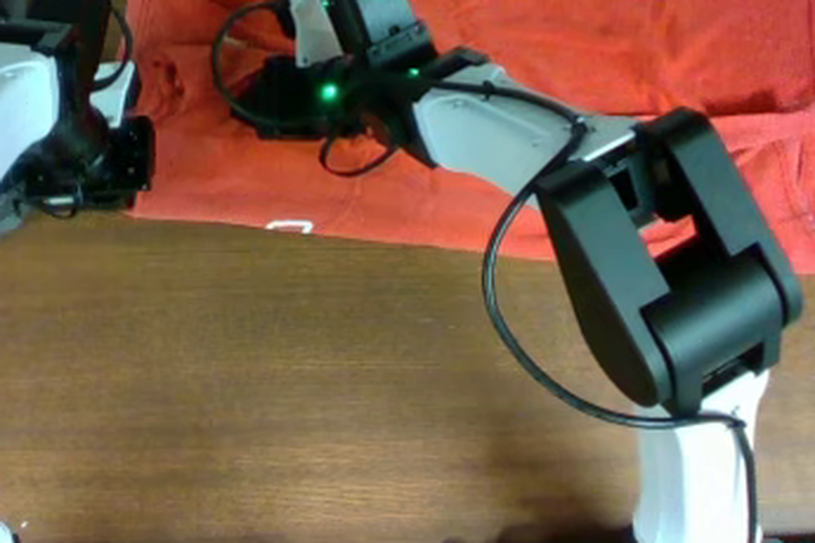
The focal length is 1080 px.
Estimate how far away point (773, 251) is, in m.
0.529
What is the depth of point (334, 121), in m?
0.845
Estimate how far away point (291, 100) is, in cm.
85.4
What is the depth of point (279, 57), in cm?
84.8
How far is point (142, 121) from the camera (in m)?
0.862
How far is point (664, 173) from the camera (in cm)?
56.4
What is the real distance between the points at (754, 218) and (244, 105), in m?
0.490
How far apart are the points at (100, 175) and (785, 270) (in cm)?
49.3
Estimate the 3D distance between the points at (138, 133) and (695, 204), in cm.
44.4
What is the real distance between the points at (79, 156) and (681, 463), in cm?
45.3
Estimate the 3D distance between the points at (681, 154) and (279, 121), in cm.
37.0
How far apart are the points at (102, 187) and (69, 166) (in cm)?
4.6
